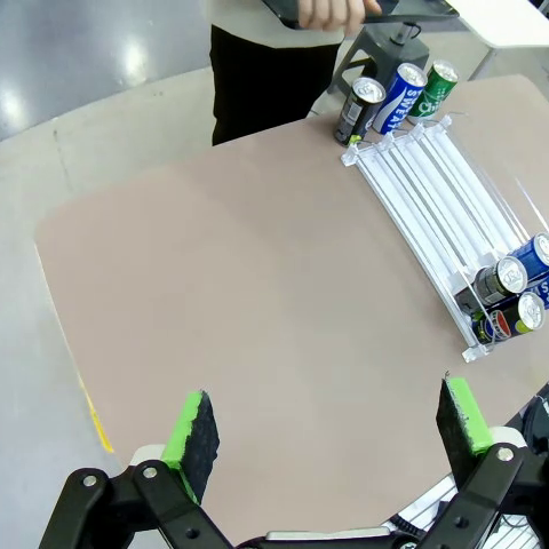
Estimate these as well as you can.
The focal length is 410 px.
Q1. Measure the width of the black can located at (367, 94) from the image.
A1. 4.7cm

